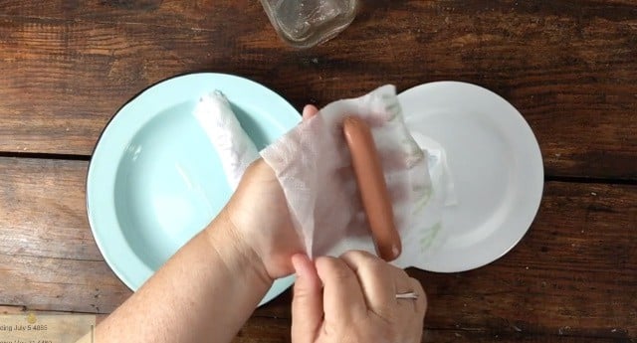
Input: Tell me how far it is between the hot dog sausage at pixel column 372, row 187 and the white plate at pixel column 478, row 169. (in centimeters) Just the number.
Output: 20.6
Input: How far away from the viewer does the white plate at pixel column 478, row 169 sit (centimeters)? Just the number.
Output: 103.1
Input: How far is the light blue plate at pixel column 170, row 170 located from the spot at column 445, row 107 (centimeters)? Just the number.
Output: 28.9
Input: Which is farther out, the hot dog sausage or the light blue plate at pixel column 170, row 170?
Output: light blue plate
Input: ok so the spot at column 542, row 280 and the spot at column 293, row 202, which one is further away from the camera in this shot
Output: spot at column 542, row 280
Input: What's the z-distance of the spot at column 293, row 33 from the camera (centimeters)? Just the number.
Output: 105.4
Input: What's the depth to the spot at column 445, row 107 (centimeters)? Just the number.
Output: 103.0
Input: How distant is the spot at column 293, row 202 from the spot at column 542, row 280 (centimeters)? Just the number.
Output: 30.3
